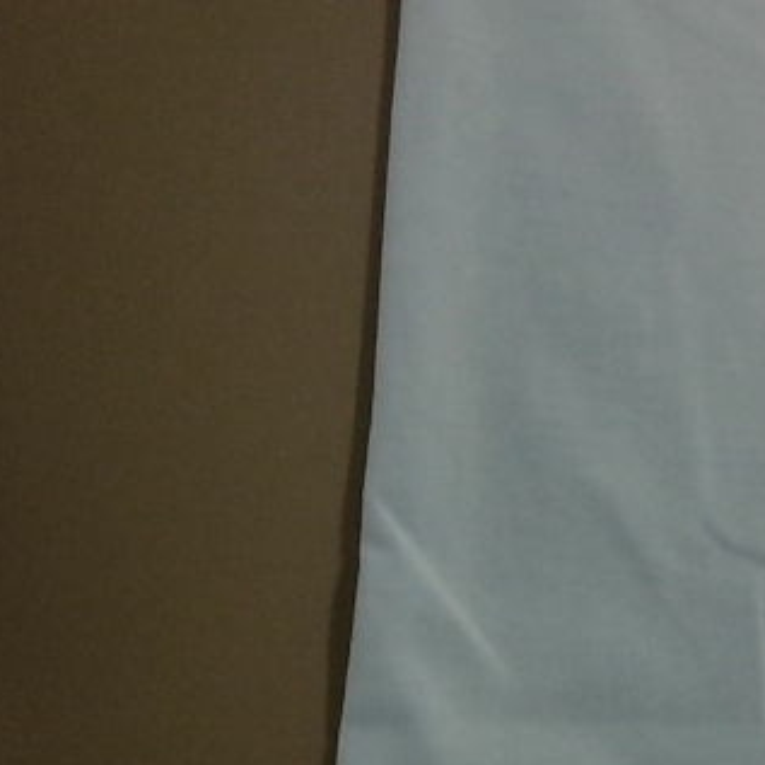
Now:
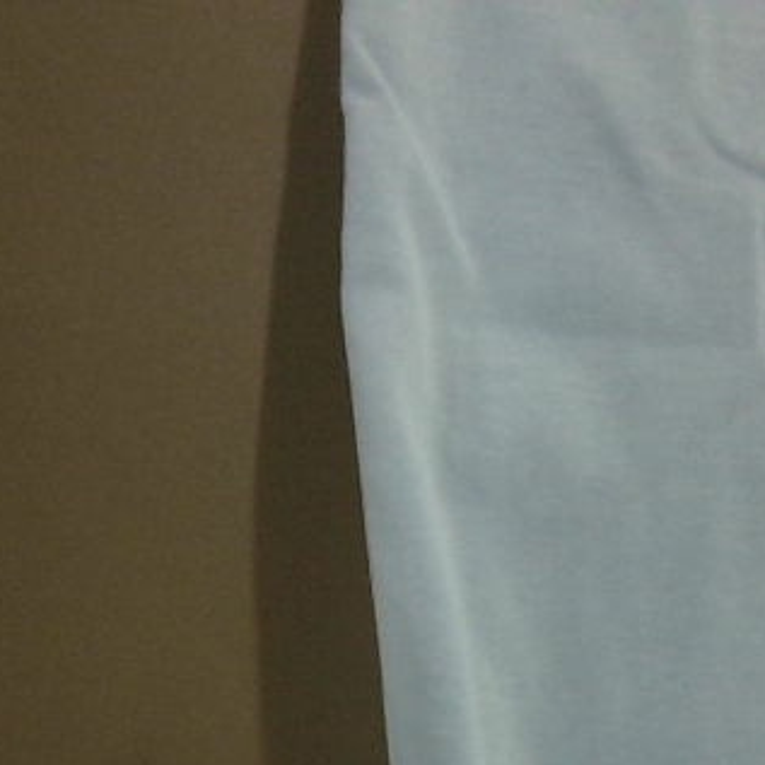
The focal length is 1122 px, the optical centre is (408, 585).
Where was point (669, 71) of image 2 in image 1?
[676, 477]
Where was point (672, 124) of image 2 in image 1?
[679, 524]
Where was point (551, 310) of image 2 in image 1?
[576, 702]
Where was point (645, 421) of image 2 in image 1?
out of view
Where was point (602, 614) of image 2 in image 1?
out of view
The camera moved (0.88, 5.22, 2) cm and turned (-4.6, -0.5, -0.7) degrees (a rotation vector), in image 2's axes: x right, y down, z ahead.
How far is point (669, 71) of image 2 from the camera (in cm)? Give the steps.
Same point in image 1: (676, 477)
Lens distortion: small
Without the rotation = (676, 477) rotated by (4.6, 0.5, 0.7) degrees = (691, 388)
Shift in y = 388 - 71 = 317 px
Pixels from centre = 388 - 585 = -197 px
Depth = (focal length * move down - pixels from centre * move ahead) / shift = (1122 * 5.22 - (-197) * 2) / 317 = (5856.84 - (-394)) / 317 = 6250.84 / 317 = 19.7 cm
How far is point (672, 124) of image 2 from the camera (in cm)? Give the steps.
Same point in image 1: (679, 524)
Lens distortion: small
Without the rotation = (679, 524) rotated by (4.6, 0.5, 0.7) degrees = (693, 436)
Shift in y = 436 - 124 = 312 px
Pixels from centre = 436 - 585 = -149 px
Depth = (focal length * move down - pixels from centre * move ahead) / shift = (1122 * 5.22 - (-149) * 2) / 312 = (5856.84 - (-298)) / 312 = 6154.84 / 312 = 19.7 cm
